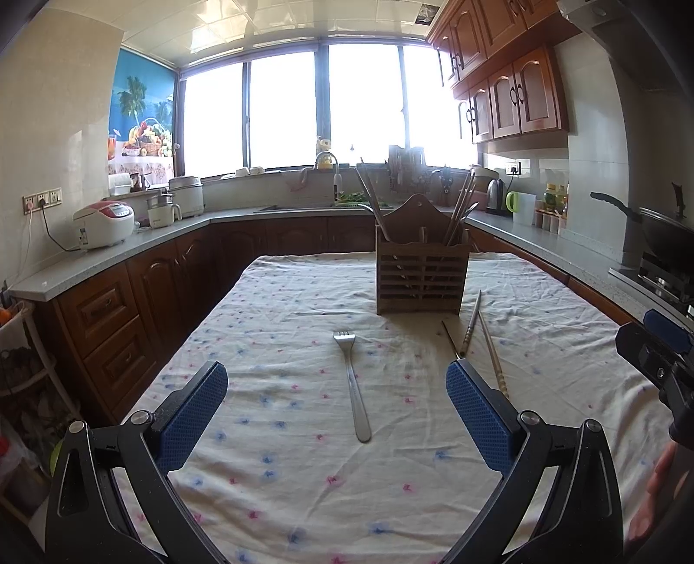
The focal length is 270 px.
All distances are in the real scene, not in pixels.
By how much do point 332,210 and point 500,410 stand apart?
4.551ft

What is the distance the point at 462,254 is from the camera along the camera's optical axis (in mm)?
368

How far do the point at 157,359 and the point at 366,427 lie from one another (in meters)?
1.11

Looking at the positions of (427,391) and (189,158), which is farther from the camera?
(189,158)

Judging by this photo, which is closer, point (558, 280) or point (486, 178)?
point (558, 280)

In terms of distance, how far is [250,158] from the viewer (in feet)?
6.57

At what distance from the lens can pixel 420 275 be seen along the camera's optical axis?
1.277 ft

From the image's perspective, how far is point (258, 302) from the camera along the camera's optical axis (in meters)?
0.47

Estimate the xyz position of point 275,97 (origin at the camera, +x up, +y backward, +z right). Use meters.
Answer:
(1.559, -1.802, -0.490)

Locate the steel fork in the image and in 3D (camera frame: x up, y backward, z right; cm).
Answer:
(354,384), at (-10.7, -27.2, 2.2)

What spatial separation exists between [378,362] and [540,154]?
64.72 inches

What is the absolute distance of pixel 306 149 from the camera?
1958 mm

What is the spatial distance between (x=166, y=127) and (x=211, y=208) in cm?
90.1

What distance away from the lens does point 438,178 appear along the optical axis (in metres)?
1.62

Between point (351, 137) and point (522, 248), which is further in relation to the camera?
point (351, 137)

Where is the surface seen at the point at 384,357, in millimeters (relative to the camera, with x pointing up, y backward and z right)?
(-88, -313, 61)

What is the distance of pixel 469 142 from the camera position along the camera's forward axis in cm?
149.7

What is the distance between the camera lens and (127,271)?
807mm
